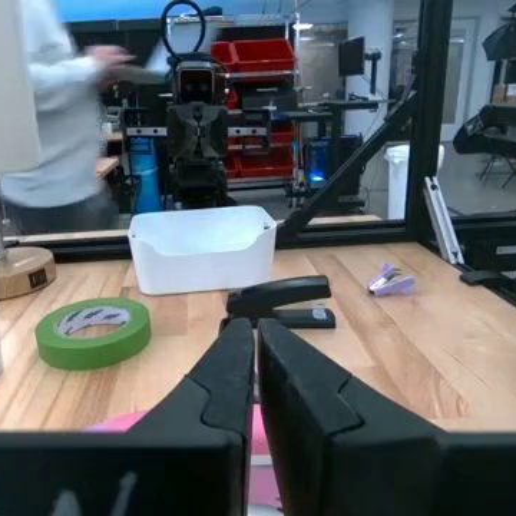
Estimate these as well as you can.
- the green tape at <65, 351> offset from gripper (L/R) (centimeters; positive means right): -15.6
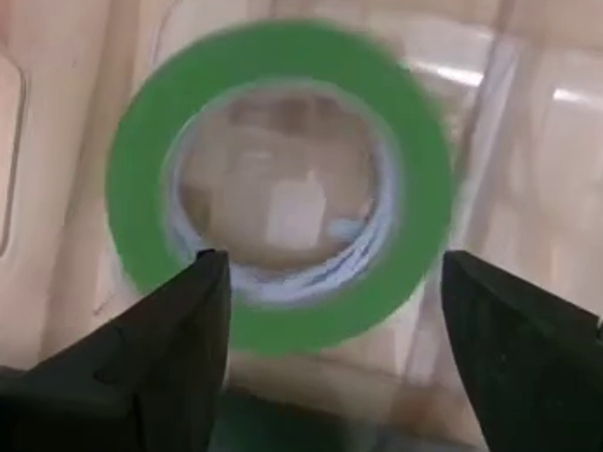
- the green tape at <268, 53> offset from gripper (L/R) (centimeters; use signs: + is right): -1.7
